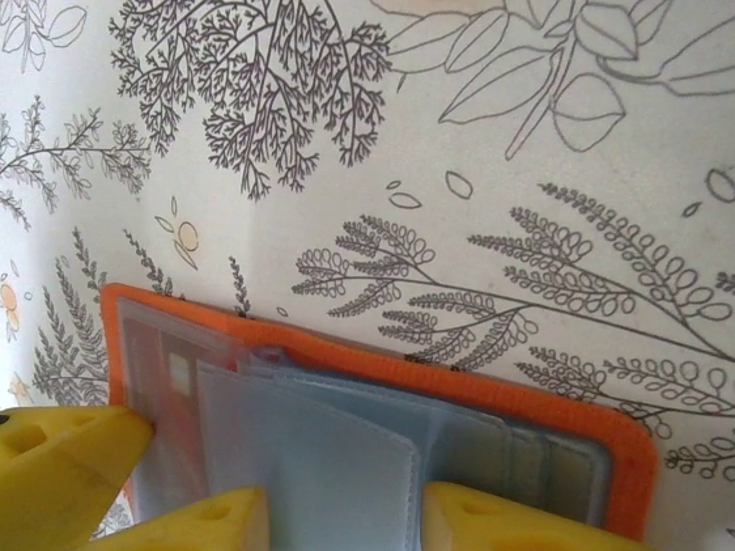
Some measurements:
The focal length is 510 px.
fingertips—the card holder located at column 339, row 477 distance?
=> About 15 mm.
